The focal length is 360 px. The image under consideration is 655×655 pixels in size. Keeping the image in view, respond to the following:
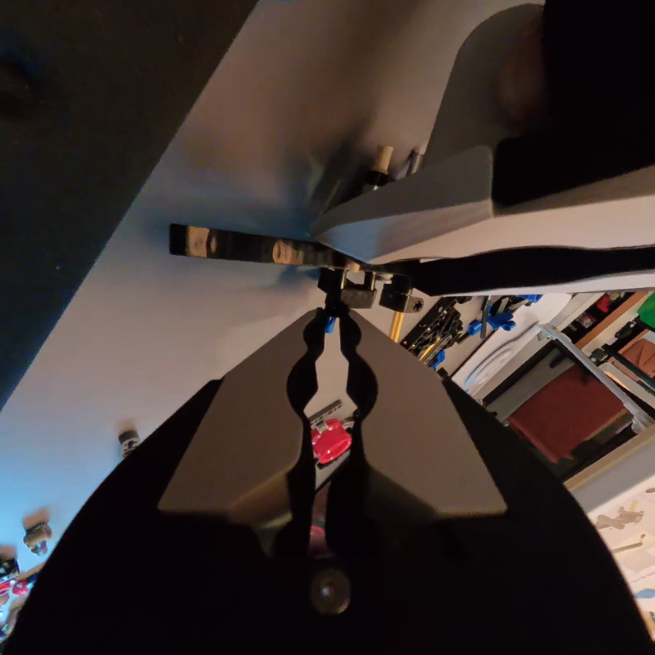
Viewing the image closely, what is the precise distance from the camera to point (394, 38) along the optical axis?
103 millimetres

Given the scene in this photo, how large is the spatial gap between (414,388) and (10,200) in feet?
0.293

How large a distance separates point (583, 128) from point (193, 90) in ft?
0.236

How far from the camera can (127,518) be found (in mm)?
61

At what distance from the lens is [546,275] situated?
0.124 meters

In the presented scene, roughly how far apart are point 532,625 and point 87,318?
12.4 cm

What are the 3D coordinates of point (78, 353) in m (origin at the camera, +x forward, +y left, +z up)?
(0.115, 0.079, -0.009)

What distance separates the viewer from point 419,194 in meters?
0.087

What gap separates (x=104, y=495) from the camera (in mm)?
65

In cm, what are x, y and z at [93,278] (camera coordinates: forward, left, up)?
(10.2, 6.5, 1.3)

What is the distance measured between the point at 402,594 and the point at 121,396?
128mm

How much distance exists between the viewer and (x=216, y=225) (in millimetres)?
112

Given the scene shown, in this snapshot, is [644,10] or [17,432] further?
[17,432]

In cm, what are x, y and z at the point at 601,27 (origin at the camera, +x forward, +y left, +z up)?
(6.3, -4.7, 5.1)

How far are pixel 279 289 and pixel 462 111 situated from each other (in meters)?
0.086

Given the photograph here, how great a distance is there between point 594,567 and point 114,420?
15.7 centimetres

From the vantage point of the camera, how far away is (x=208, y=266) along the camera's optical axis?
12.0 cm

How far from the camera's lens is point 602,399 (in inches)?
50.08

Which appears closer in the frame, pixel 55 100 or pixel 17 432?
pixel 55 100

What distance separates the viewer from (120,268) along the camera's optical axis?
0.104m

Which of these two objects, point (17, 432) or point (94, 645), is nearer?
point (94, 645)
